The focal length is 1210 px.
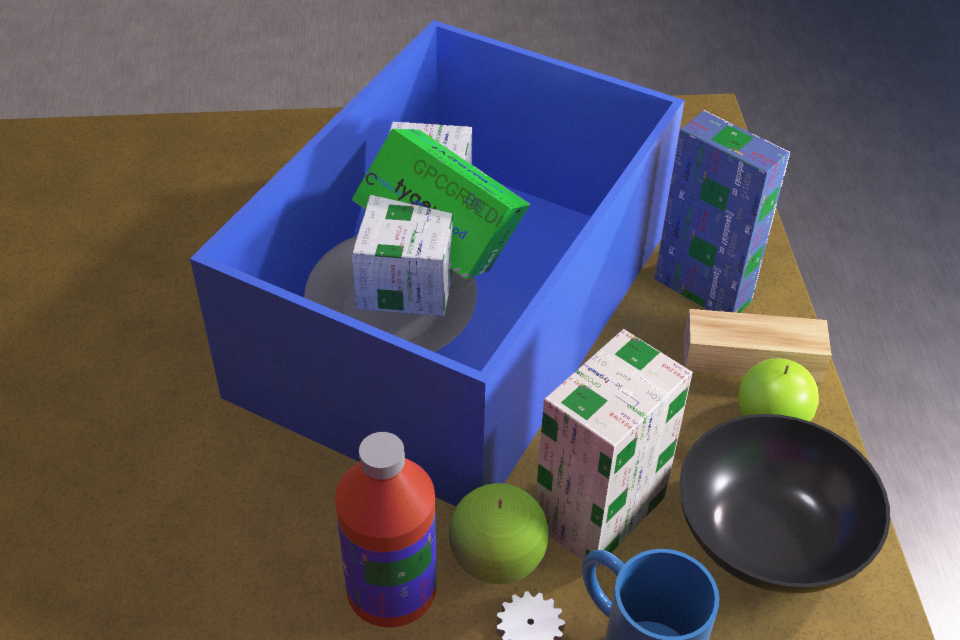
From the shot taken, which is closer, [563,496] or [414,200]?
[563,496]

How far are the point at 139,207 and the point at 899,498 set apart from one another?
1151mm

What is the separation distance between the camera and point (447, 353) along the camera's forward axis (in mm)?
1098

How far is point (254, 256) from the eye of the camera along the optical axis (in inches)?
39.78

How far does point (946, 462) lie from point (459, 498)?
1089 millimetres

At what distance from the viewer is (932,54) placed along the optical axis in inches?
99.27

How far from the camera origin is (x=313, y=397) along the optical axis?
98.5 centimetres

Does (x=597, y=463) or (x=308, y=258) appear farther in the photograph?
(x=308, y=258)

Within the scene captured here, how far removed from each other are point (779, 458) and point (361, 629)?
369mm

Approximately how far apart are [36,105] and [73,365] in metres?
1.441

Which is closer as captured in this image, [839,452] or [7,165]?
[839,452]

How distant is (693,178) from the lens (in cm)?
106.0

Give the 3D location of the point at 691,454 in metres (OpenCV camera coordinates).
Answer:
(0.169, 0.107, 0.964)

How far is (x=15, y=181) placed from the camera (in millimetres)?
1256

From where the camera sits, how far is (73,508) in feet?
3.220

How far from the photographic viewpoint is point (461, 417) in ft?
2.952

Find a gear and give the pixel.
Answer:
[530,619]

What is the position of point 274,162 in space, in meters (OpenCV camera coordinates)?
(-0.218, -0.167, 1.283)
